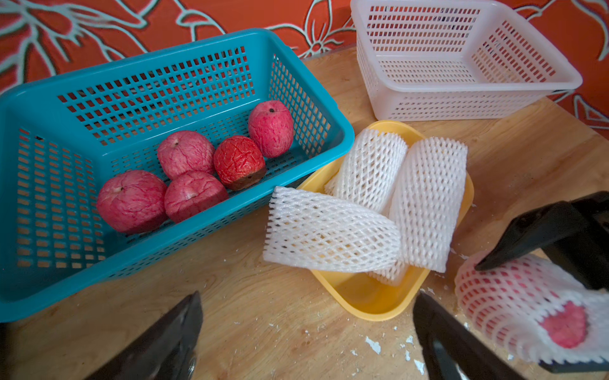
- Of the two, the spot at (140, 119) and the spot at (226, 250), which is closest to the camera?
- the spot at (226, 250)
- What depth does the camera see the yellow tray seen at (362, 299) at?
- about 263 mm
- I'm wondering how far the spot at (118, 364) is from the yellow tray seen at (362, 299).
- about 251 mm
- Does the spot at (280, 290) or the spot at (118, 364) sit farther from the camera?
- the spot at (280, 290)
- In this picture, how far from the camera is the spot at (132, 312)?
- about 245 mm
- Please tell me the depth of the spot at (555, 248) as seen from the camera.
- about 199 mm
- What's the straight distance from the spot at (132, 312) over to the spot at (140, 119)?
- about 254 mm
